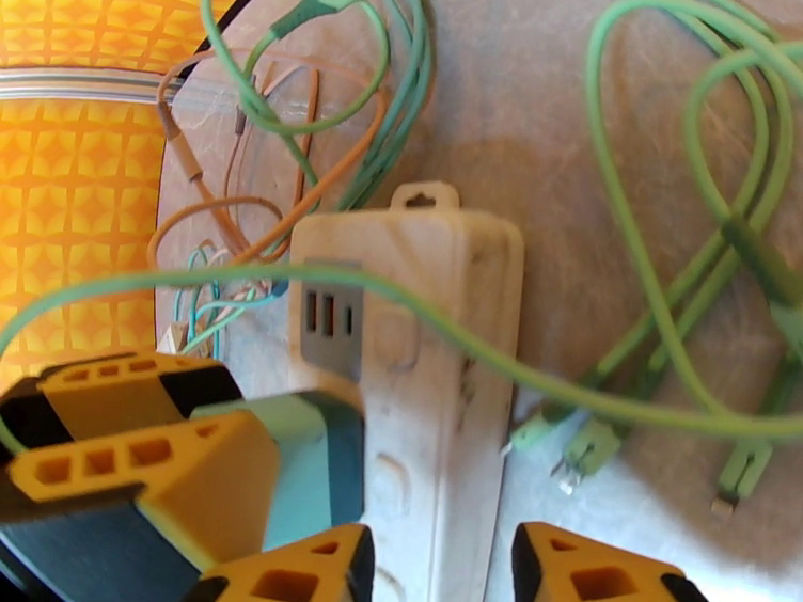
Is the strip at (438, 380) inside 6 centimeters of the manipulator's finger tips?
Yes
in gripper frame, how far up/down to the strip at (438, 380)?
Up: 2.1 centimeters
